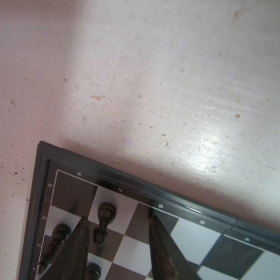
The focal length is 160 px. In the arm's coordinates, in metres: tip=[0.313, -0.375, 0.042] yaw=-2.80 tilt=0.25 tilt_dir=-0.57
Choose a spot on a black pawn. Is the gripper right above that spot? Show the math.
Black pawn: pixel (105, 216)
Going straight down, the gripper lands at: (118, 216)
Gap right in the picture ≈ -0.007 m
Gap up in the picture ≈ 0.004 m
Picture right, in the arm's axes = (cos(yaw), sin(yaw)) = (cos(-2.80), sin(-2.80)) = (-0.942, -0.335)
Picture up, in the arm's axes = (-sin(yaw), cos(yaw)) = (0.335, -0.942)
Move = gap right × picture right + gap up × picture up = -0.007 × (-0.942, -0.335) + 0.004 × (0.335, -0.942) = (0.008, -0.001) m
New position = tip + move = (0.313, -0.375) + (0.008, -0.001) = (0.321, -0.376) m
Length of the move = √(0.008² + (-0.001)²) = 0.008 m
Lined up (within 0.02 m)? 0.008 < 0.02, so yes
